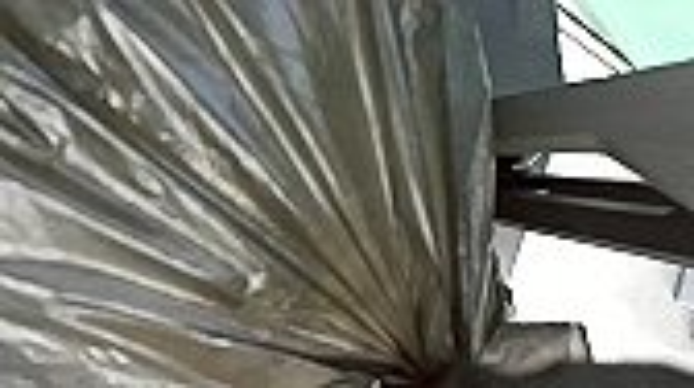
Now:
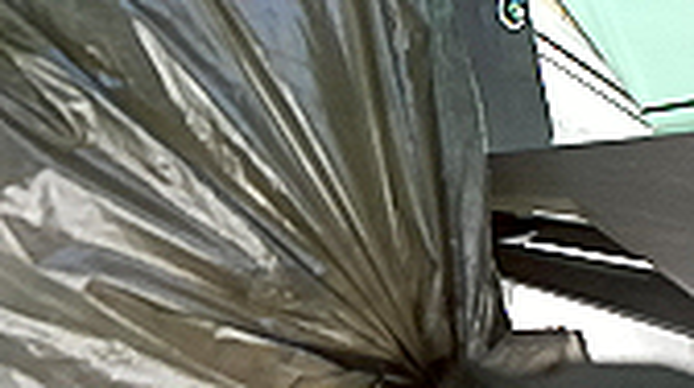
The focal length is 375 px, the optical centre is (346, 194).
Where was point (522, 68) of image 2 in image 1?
[542, 29]
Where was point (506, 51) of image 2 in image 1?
[527, 10]
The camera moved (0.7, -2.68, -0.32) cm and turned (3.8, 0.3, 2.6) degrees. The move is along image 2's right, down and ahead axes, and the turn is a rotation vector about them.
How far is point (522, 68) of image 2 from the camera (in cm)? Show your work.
Match in image 1: (542, 29)
Lens distortion: small
With the camera's turn undone = (542, 29) rotated by (-3.8, -0.3, -2.6) degrees = (527, 50)
Disparity in y = 50 - 68 = -18 px
Pixels from centre = 50 - 194 = -144 px
Depth = (focal length × move down - pixels from centre × move ahead) / disparity = (375 × (-2.68) - (-144) × (-0.32)) / (-18) = (-1005 - 46.08) / (-18) = -1051.08 / (-18) = 58.4 cm
